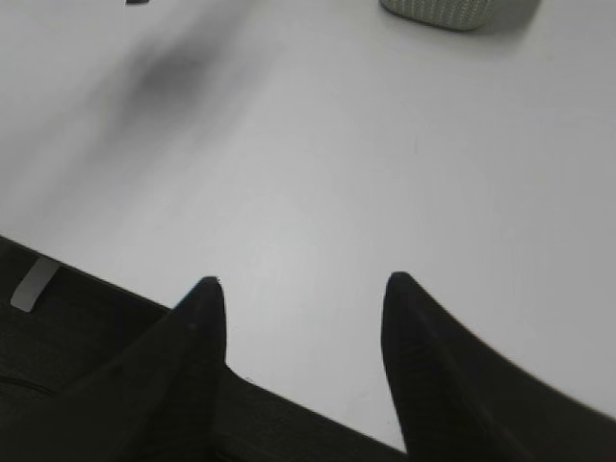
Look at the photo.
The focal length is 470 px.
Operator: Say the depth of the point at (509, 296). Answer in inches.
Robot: The camera is 13.6 in from the point at (509, 296).
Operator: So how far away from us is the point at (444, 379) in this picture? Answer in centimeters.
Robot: It's about 7.8 cm away.
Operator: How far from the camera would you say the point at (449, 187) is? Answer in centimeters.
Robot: Approximately 39.3 cm.
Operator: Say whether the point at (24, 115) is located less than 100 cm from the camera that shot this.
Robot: Yes.
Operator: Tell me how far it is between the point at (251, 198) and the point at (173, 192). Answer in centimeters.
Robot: I get 6.7 cm.
